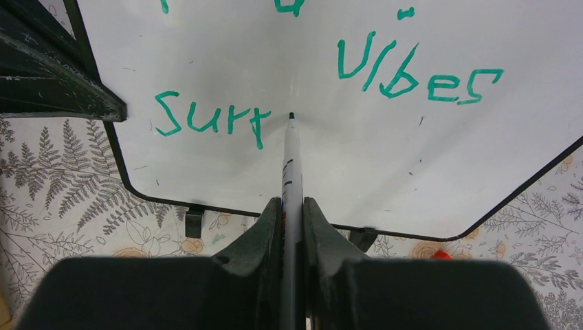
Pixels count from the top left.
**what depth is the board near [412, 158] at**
0.201 m

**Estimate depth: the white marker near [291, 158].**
0.151 m

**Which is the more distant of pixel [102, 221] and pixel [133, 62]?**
Pixel [102, 221]

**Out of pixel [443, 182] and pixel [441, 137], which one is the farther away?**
Pixel [443, 182]

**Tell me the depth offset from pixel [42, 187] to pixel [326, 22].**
-0.110 m

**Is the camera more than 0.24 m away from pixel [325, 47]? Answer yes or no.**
No

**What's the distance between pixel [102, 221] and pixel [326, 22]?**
0.245 m

